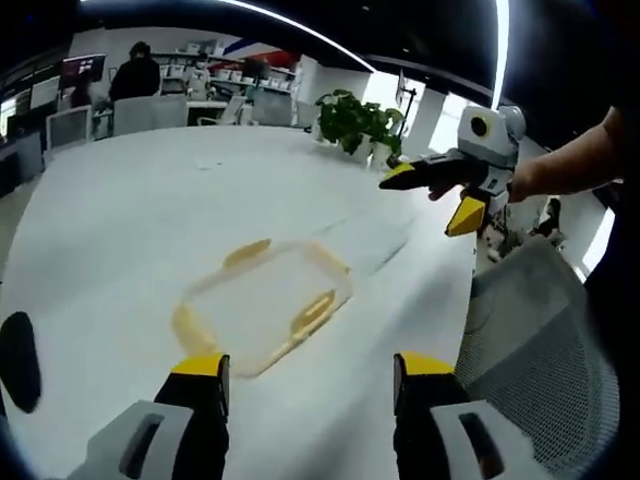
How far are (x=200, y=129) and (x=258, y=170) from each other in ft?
1.96

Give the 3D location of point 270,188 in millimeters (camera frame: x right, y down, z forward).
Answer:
(-99, -105, 452)

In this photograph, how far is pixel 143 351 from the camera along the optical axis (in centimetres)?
13.0

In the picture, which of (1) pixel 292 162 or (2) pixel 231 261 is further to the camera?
(1) pixel 292 162

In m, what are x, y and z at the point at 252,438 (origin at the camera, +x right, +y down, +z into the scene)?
(-0.047, 0.134, 0.109)

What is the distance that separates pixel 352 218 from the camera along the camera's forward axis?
0.43 metres

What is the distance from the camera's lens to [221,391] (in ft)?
0.24

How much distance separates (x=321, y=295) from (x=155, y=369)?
0.600 feet

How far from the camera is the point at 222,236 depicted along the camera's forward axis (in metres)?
0.28

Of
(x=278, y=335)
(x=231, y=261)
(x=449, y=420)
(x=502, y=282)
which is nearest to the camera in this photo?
(x=449, y=420)

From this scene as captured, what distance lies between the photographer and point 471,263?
0.43 m

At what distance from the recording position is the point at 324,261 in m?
0.30

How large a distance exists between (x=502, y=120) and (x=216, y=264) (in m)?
0.37

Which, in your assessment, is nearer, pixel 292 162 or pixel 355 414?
pixel 355 414

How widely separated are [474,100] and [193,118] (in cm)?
571.6

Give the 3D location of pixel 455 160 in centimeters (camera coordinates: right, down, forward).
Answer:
(17.0, -10.1, 24.4)

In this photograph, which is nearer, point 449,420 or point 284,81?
point 449,420

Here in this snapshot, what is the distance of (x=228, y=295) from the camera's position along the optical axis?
21.1 cm

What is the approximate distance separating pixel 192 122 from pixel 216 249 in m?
3.14

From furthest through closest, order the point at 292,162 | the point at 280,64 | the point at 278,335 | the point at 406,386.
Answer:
the point at 280,64 → the point at 292,162 → the point at 278,335 → the point at 406,386

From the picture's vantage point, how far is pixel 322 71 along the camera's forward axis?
209.78 inches

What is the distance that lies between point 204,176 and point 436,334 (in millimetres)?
492

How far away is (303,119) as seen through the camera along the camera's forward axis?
1.49m
